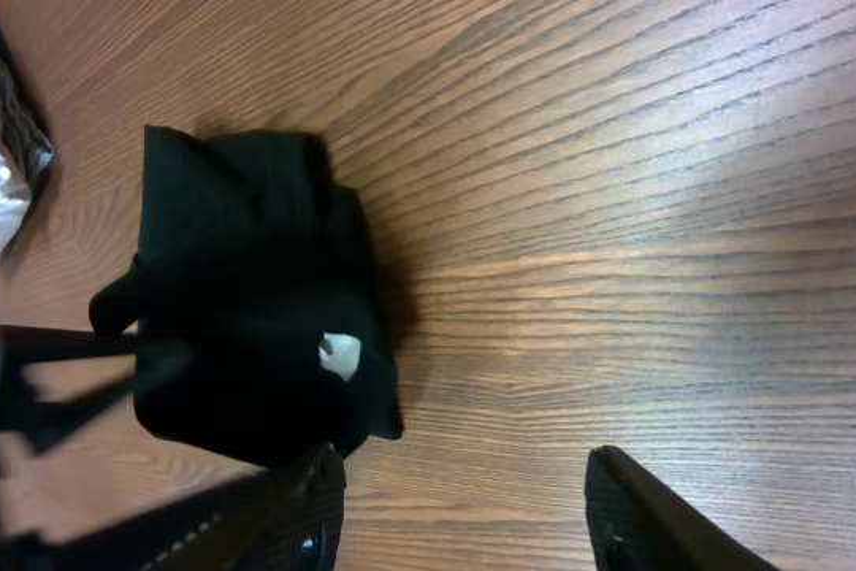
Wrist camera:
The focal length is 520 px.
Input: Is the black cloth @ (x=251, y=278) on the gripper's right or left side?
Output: left
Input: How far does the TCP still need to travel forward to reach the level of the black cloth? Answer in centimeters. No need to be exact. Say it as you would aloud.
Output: nineteen centimetres
